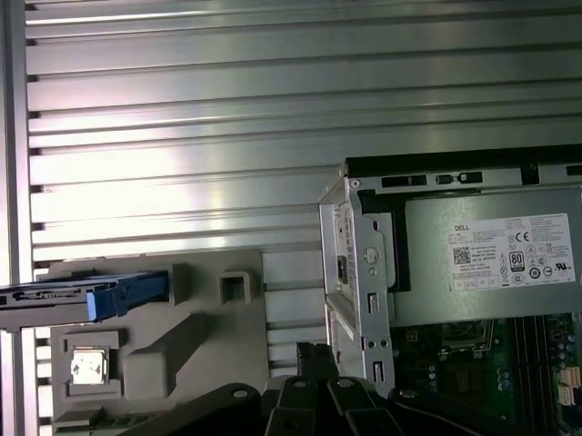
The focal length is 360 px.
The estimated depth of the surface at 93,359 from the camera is 34.5 centimetres.
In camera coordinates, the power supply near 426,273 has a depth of 21.7 centimetres.
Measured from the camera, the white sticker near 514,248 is 21.9 centimetres away.
